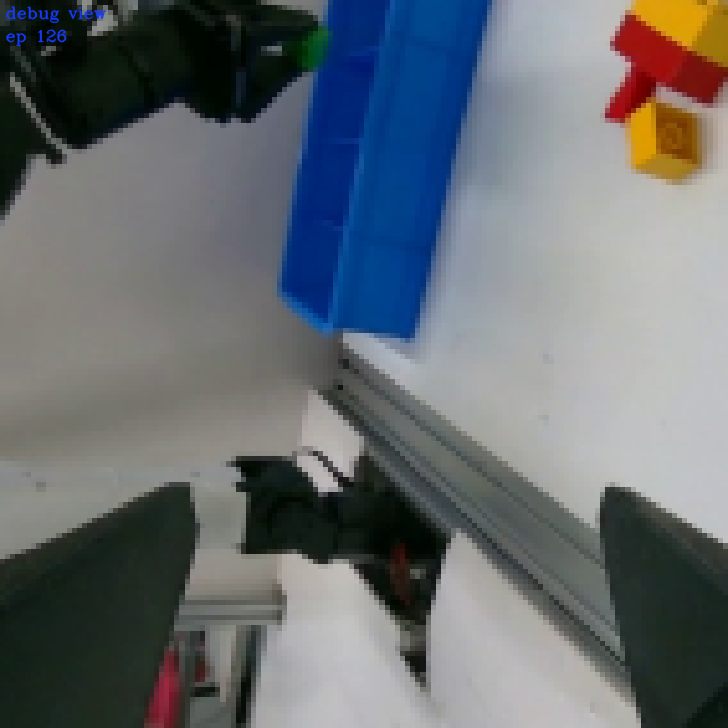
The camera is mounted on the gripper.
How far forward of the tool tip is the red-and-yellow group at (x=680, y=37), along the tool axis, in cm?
28.8 cm forward.
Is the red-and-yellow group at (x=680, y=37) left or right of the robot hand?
Right, that's it.
